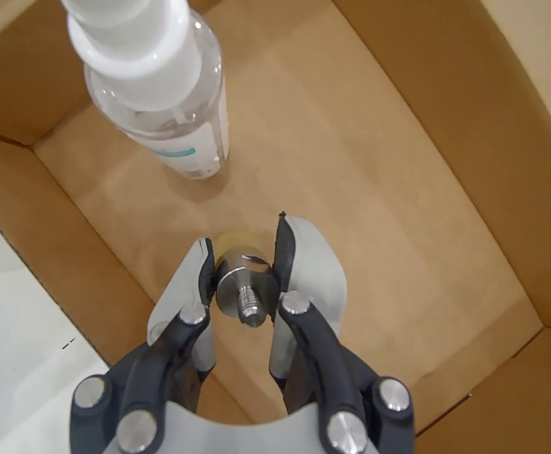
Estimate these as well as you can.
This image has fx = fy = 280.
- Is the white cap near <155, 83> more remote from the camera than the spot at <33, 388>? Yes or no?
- no
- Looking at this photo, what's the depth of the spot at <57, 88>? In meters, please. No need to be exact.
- around 0.14 meters
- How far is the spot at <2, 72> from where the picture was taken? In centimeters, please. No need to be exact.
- around 11 centimeters
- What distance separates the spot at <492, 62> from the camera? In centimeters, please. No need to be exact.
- around 13 centimeters
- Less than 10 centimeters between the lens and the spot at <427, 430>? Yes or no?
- no
